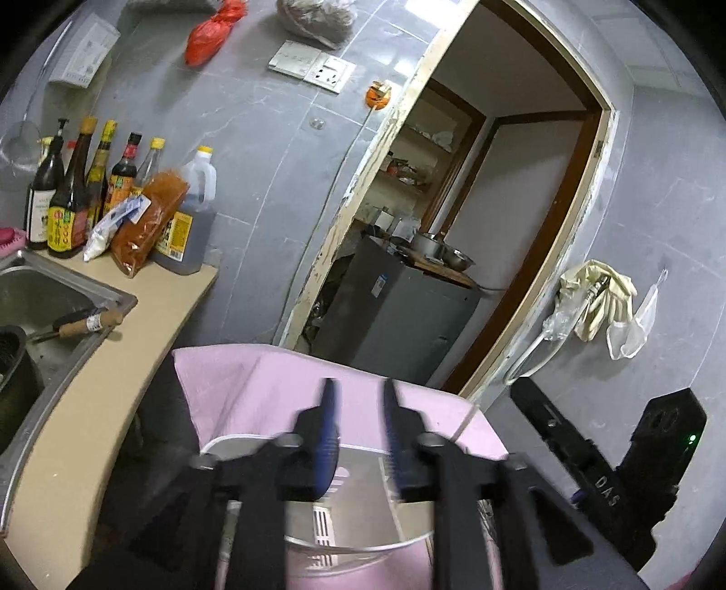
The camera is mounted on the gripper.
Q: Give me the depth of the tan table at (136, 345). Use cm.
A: 27.7
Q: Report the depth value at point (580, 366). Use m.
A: 0.703
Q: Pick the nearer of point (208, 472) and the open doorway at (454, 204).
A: point (208, 472)
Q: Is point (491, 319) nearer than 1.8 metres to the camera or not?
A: Yes.
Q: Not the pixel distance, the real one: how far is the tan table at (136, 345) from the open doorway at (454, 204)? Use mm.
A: 1921
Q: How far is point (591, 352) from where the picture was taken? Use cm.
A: 67.7
